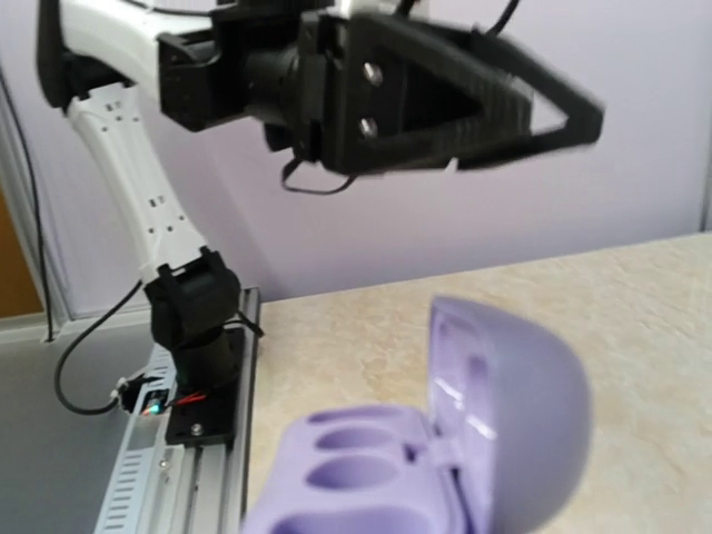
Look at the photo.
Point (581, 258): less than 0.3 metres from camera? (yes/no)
no
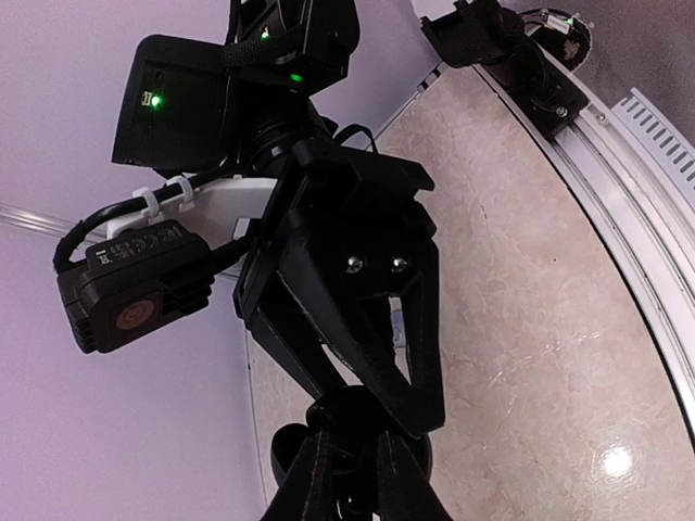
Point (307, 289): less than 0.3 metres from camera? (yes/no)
yes
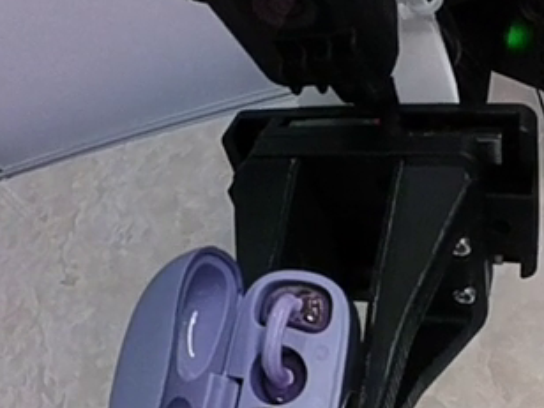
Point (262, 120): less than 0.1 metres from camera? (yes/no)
no
